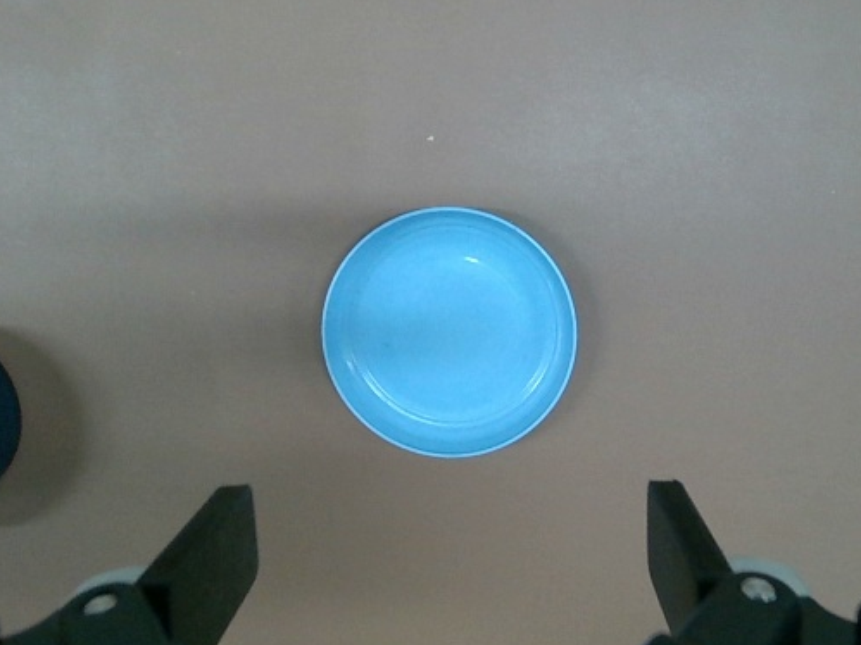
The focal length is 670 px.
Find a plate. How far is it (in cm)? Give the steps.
Location: (447, 309)
Endpoints: (323, 331), (575, 331)
Apparent span = 575 − 323 = 252 px
Actual span ≈ 19.6 cm
Distance = focal length × actual span ÷ apparent span = 670 × 19.6 ÷ 252 = 52.1 cm
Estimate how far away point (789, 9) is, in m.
0.504
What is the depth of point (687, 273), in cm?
52.8
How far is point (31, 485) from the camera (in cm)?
56.9
